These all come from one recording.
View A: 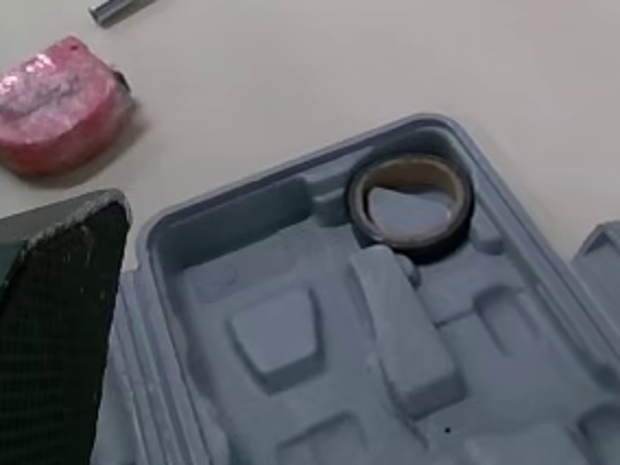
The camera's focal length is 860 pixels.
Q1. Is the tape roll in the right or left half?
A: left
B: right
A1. B

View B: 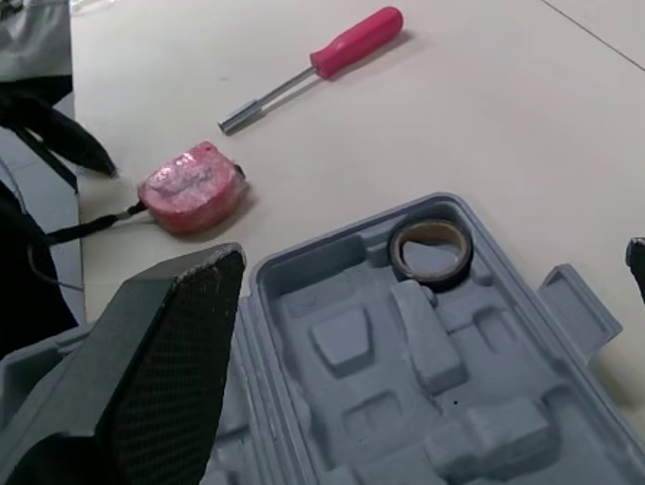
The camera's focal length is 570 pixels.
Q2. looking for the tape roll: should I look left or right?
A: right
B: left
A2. A

